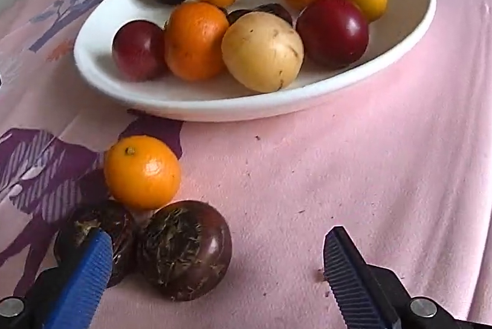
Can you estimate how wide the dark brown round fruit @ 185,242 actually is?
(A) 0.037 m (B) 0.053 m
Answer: (A) 0.037 m
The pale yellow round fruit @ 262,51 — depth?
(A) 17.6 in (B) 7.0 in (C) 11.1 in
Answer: (B) 7.0 in
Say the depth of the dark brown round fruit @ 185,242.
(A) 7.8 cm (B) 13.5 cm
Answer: (B) 13.5 cm
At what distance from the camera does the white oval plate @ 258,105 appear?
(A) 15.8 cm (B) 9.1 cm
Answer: (A) 15.8 cm
